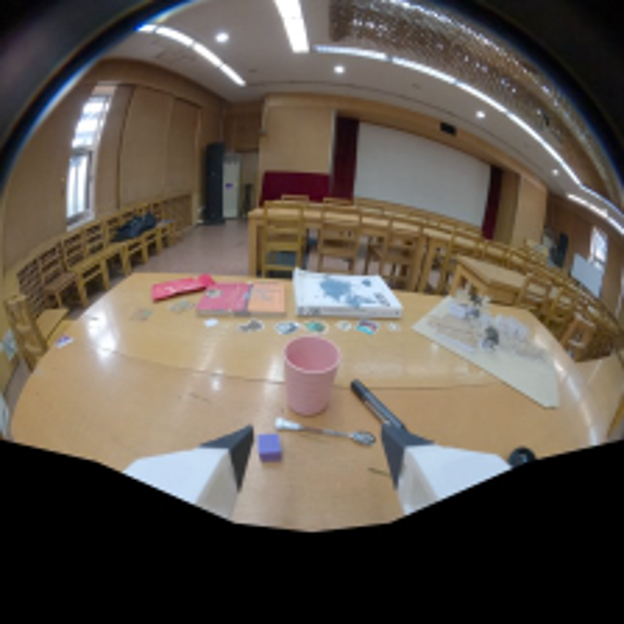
<question>Cutting away the image from the bottom up, is the book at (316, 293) gone before the small purple cube at (268, 447)?</question>
<answer>no</answer>
<question>Were the photo printed and hung upside down on a wall, which of the small purple cube at (268, 447) or the book would be seen nearer the floor?</question>
<answer>the book</answer>
<question>Using a heat-style depth colormap where near is light and far is dark, would the small purple cube at (268, 447) or the book be the darker patch? Answer the small purple cube at (268, 447) or the book.</question>
<answer>the book</answer>
